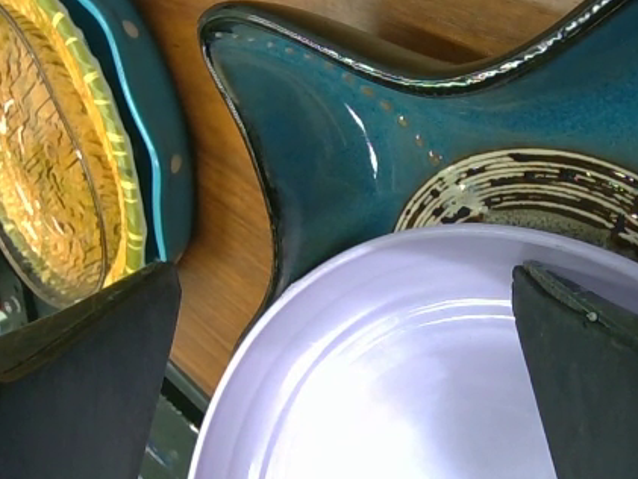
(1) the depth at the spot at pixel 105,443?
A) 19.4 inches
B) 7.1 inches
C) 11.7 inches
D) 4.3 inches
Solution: D
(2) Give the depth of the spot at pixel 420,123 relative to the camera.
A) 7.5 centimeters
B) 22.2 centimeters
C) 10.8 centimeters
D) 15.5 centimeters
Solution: D
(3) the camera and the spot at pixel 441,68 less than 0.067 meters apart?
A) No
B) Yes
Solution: A
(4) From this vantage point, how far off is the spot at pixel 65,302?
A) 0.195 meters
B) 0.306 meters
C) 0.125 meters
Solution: B
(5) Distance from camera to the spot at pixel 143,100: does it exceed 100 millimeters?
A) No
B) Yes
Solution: B
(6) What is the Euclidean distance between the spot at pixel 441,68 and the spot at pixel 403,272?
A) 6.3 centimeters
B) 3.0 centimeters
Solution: A
